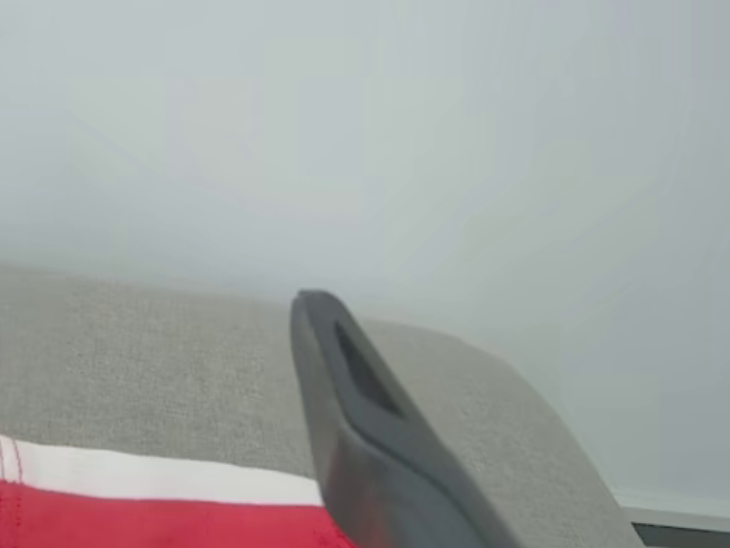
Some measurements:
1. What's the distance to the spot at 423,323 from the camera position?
0.625m
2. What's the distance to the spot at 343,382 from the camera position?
0.094m
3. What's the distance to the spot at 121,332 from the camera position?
0.367m
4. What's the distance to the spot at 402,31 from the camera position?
0.494m
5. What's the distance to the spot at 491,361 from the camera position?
0.495m
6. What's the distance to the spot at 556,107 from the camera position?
0.550m
